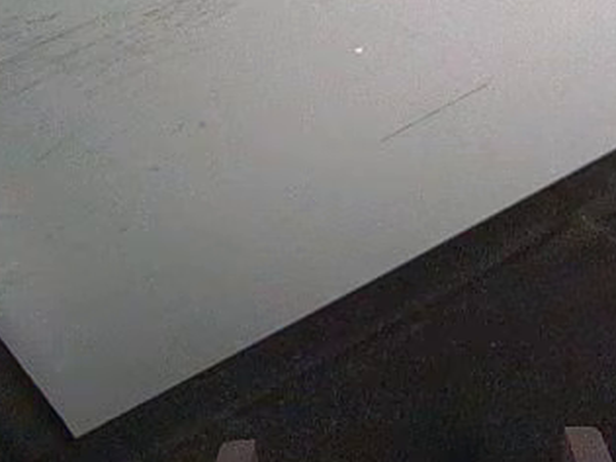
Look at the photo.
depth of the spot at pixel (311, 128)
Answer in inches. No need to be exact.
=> Roughly 29 in.
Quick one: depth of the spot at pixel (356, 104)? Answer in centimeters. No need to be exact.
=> Roughly 73 cm.
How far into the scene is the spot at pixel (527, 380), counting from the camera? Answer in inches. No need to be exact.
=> Roughly 13 in.
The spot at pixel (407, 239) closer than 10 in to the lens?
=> No.
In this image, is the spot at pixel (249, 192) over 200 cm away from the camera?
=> No.
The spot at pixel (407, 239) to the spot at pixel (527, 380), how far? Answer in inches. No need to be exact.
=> Roughly 18 in.
